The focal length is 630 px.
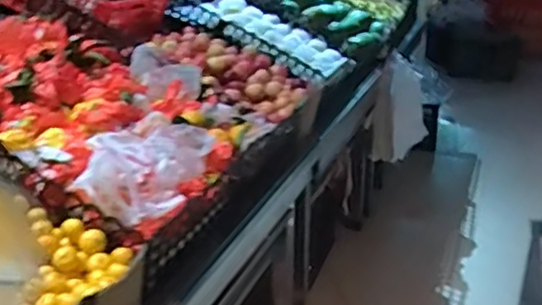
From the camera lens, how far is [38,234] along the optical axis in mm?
1030

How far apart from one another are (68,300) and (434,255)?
6.309 feet

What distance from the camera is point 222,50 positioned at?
1.790m

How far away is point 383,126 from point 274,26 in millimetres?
643

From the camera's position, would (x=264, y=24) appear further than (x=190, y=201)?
Yes

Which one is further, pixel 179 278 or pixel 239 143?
pixel 239 143

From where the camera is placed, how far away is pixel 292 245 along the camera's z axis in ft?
6.346

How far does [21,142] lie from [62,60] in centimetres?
27.3

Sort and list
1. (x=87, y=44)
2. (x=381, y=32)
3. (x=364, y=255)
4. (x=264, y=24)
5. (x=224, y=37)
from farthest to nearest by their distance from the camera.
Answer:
(x=364, y=255) → (x=381, y=32) → (x=264, y=24) → (x=224, y=37) → (x=87, y=44)

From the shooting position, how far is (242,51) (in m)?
1.819

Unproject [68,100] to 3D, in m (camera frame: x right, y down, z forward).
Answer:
(-0.433, -0.111, 1.364)

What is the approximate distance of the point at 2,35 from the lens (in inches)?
54.78

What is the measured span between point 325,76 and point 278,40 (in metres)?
0.244

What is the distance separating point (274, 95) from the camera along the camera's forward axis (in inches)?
66.28

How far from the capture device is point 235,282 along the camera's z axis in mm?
1424

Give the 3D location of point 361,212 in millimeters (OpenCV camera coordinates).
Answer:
(404, 265, 2820)

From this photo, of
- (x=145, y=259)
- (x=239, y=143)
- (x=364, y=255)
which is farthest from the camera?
(x=364, y=255)

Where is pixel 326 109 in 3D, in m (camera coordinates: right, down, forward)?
(0.157, -0.120, 1.780)

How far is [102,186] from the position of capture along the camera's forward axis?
1.069 m

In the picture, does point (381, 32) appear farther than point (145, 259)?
Yes

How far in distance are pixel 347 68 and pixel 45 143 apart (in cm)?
104.1

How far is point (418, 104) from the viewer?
8.177 feet

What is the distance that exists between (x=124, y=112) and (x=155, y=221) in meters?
0.355
